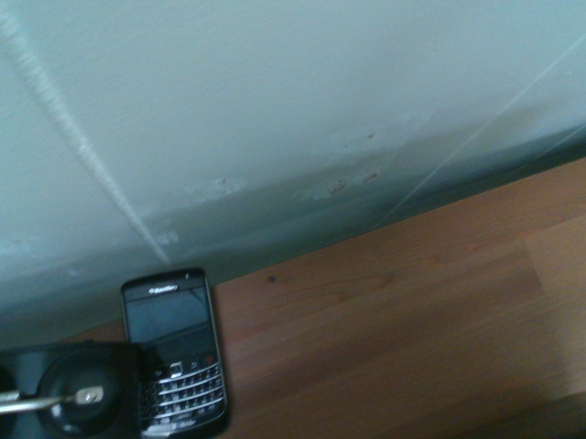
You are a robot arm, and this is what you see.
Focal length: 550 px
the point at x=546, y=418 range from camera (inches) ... 16
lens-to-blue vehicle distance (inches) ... not in this picture
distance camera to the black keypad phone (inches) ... 15
